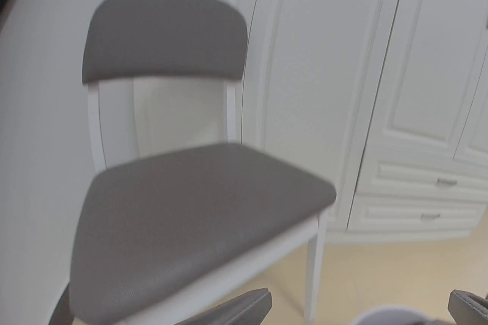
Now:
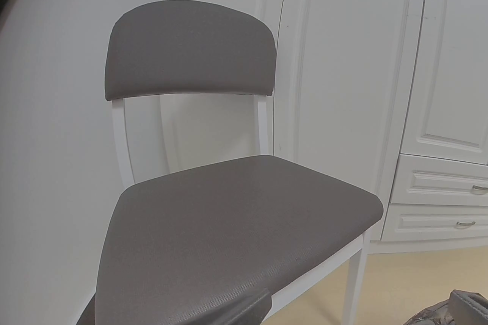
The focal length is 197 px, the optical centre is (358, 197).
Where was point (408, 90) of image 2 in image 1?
[377, 83]
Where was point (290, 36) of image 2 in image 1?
[263, 24]
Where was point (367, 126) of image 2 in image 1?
[334, 116]
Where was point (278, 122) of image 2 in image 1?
[246, 109]
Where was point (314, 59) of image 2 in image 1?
[285, 47]
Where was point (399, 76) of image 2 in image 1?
[368, 68]
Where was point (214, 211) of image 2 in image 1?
[174, 193]
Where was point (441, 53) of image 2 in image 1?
[413, 49]
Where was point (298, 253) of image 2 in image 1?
[246, 230]
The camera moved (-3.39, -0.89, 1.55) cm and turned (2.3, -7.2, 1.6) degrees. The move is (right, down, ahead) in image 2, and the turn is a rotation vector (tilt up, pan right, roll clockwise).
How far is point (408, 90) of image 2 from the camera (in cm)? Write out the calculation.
In image 1: (377, 83)
Lens distortion: too large to triangulate
Depth ≈ 54.2 cm
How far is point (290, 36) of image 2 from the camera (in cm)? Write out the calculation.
In image 1: (263, 24)
Lens distortion: too large to triangulate
Depth ≈ 42.3 cm
